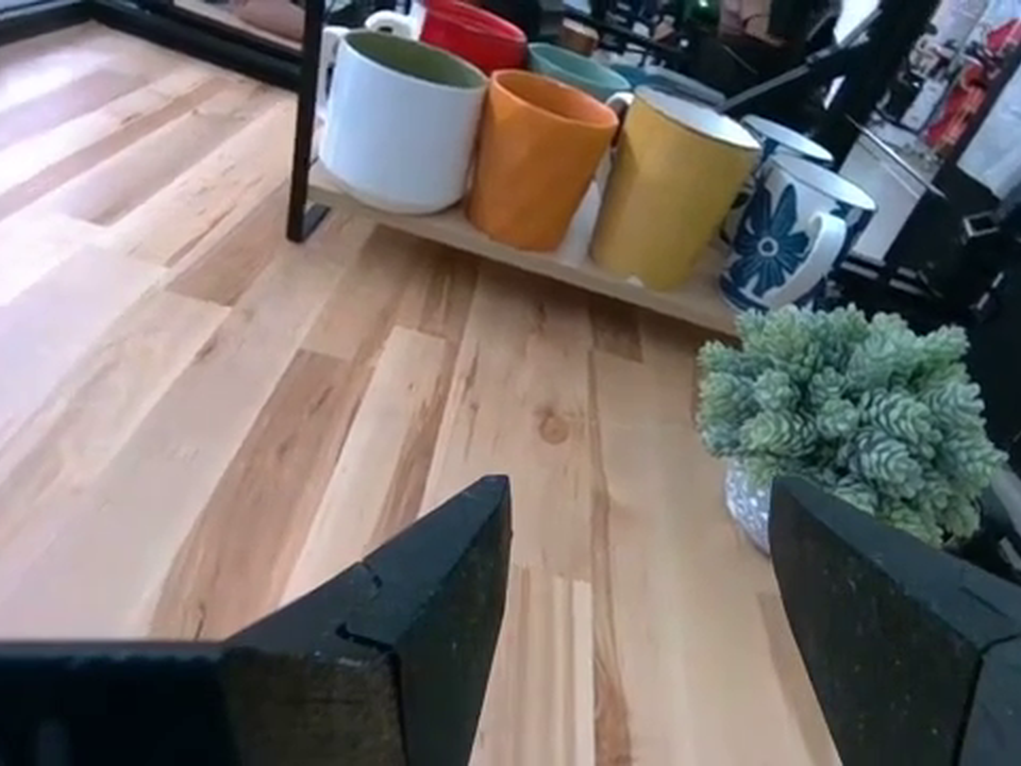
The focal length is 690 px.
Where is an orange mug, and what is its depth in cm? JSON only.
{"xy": [547, 126], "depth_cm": 42.5}
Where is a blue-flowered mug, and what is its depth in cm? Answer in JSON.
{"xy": [807, 213], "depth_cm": 46.8}
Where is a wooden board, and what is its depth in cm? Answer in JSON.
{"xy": [694, 305], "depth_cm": 51.7}
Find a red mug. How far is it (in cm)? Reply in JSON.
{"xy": [471, 32], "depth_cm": 50.7}
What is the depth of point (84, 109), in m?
0.519
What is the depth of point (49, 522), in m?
0.264
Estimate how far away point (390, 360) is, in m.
0.415
